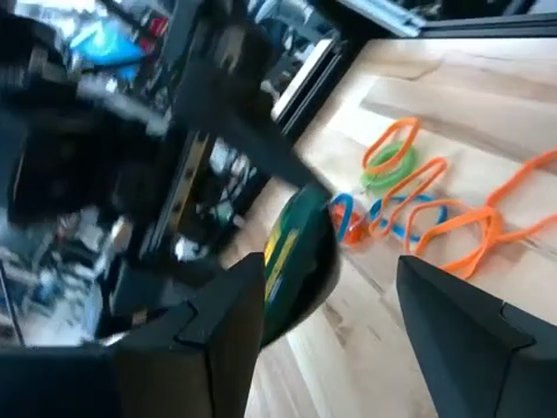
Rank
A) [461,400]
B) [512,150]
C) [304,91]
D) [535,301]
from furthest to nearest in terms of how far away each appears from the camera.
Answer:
[304,91], [512,150], [535,301], [461,400]

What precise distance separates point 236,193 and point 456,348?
491 millimetres

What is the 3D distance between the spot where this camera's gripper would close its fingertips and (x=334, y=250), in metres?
0.035

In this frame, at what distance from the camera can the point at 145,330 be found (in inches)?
2.60

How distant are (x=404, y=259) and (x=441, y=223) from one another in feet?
0.571

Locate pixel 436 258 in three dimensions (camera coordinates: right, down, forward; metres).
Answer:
(0.107, 0.033, 0.248)

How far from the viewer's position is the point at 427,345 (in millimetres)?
85

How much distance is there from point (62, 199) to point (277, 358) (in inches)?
9.12

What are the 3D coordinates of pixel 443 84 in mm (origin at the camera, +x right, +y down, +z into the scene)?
(150, -114, 333)

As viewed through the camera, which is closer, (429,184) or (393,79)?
(429,184)

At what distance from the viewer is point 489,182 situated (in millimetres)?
243

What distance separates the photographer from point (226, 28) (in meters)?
0.177

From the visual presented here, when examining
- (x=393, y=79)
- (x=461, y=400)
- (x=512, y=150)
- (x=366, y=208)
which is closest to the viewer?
(x=461, y=400)

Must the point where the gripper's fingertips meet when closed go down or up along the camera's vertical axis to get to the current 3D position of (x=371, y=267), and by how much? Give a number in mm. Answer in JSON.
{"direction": "down", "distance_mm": 27}

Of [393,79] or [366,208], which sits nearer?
[366,208]

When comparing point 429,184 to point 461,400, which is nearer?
point 461,400

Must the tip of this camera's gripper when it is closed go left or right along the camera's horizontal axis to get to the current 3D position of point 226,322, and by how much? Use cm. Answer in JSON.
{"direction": "left", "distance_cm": 2.6}

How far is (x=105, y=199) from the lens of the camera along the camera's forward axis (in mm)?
192

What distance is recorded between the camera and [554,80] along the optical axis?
239mm

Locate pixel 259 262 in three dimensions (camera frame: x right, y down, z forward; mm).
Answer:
(-5, 14, 99)

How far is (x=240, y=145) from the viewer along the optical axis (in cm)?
16.3

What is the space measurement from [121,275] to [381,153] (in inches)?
9.76

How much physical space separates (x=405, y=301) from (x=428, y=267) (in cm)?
1.2

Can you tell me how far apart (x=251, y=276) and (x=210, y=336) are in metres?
0.027

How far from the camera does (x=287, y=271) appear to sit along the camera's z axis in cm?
13.7

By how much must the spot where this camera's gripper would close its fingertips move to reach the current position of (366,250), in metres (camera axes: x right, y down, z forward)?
(0.056, 0.014, 0.201)

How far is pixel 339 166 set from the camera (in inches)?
16.13
